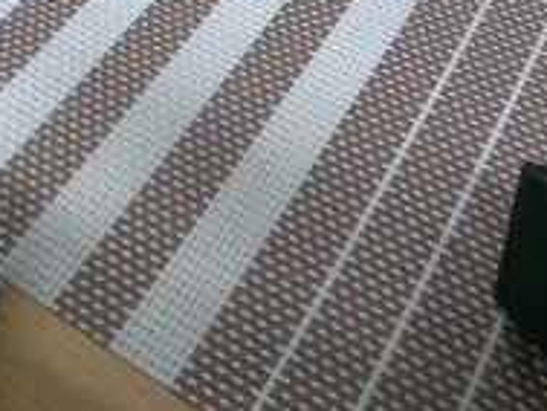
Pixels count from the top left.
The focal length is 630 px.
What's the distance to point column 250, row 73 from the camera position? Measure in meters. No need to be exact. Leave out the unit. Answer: 0.12
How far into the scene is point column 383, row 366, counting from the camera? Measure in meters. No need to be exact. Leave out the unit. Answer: 0.10
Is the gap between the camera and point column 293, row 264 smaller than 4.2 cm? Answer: No.
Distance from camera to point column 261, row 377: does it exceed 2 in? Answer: Yes.
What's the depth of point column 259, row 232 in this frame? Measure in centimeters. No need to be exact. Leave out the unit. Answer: 11
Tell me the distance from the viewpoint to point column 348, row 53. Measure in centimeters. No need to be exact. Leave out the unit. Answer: 12
